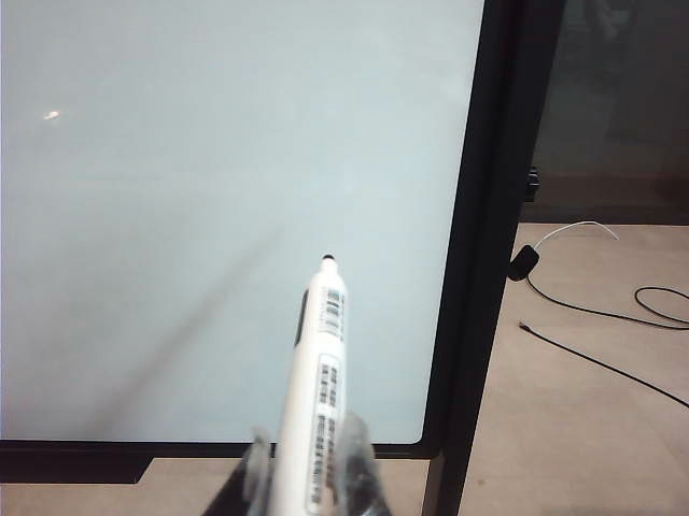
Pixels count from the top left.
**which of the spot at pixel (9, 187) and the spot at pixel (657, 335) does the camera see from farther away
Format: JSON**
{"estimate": "spot at pixel (657, 335)"}

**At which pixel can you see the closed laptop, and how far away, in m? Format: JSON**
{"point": null, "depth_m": null}

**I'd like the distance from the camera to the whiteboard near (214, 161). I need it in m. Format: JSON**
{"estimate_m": 0.282}

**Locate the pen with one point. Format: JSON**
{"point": [315, 376]}

